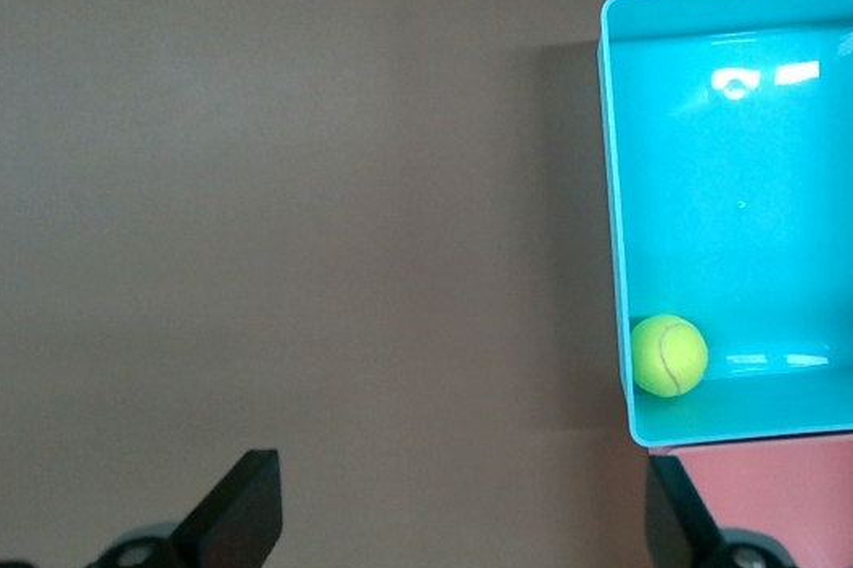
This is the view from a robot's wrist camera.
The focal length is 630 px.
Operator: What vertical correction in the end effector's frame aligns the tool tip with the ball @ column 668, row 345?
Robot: down 0.058 m
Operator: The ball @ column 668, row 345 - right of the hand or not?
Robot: yes
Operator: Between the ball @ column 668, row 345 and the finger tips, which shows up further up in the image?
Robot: the ball @ column 668, row 345
